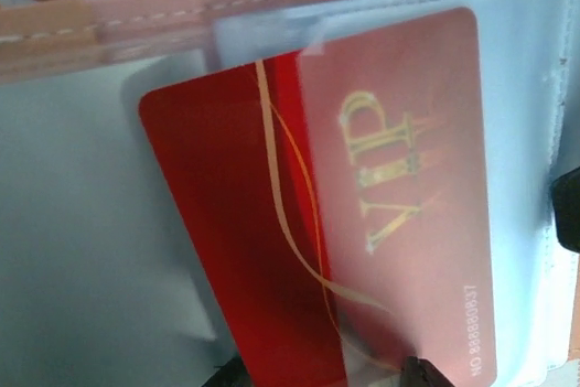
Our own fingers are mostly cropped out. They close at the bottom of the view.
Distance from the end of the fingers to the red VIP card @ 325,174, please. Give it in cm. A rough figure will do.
5 cm
